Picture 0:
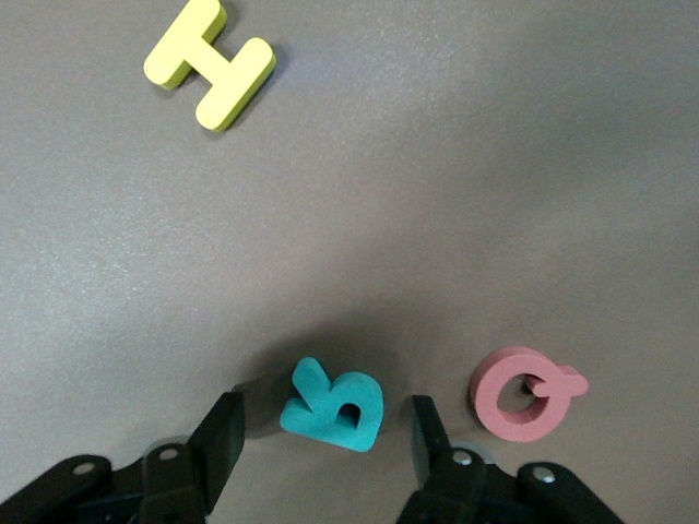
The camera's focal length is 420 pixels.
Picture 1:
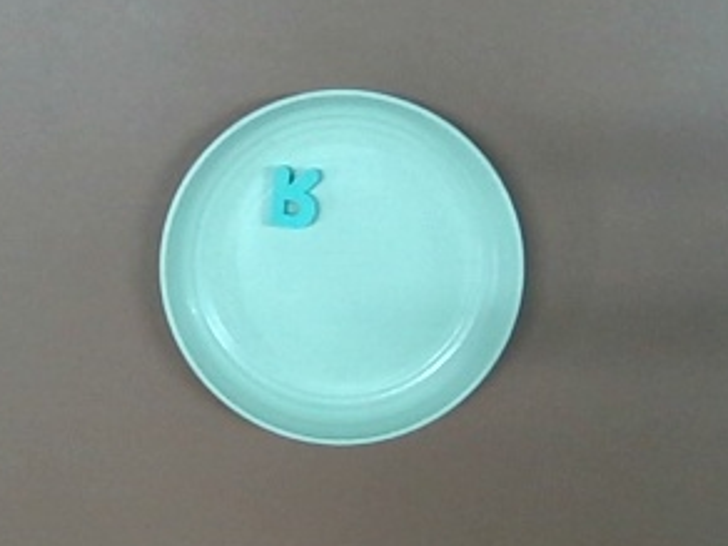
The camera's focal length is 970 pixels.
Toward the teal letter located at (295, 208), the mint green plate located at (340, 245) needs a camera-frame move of 1.0 inches left, 0.8 inches up and 0.3 inches back.
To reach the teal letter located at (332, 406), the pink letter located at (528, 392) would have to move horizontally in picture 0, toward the left.
